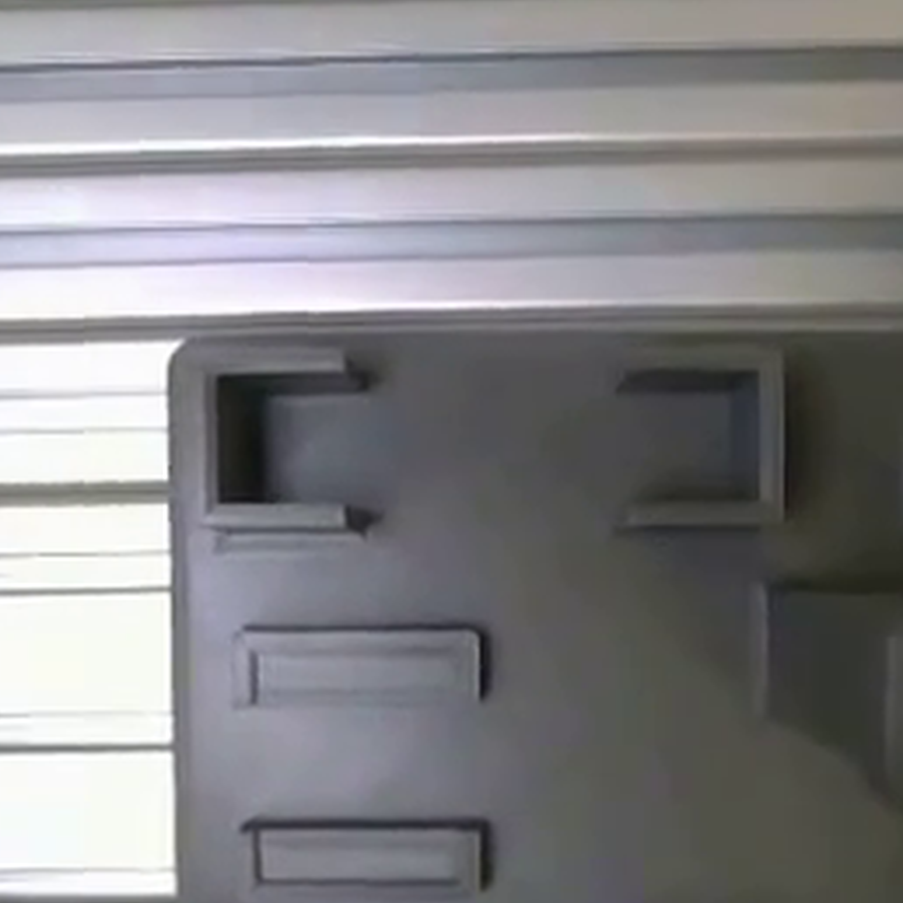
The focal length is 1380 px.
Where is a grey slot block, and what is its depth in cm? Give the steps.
Position in the image: (285, 666)
Edge pixels: (235, 669), (480, 665)
Apparent span = √((480 - 235)² + (669 - 665)²) = 245 px
Real span ≈ 5.8 cm
Distance from the camera = focal length · real span / apparent span = 1380 · 5.8 / 245 = 32.7 cm
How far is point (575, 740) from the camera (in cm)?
33.2
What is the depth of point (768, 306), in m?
0.334
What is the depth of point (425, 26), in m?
0.333
